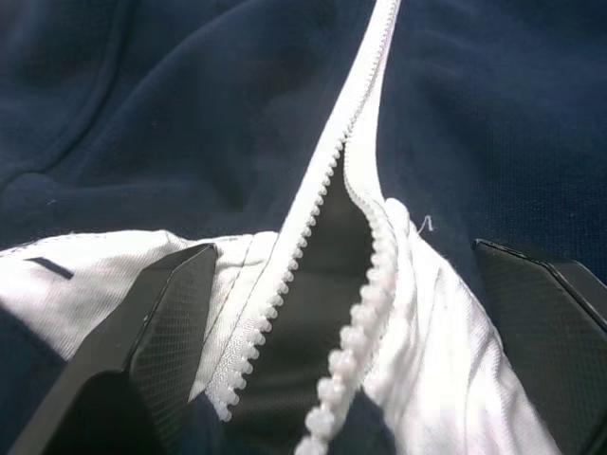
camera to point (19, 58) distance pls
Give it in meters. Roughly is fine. 0.13 meters
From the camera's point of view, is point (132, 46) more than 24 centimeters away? no
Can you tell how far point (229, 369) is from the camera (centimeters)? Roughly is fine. 9 centimeters
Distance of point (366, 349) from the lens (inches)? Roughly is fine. 3 inches
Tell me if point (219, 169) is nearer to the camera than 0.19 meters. yes
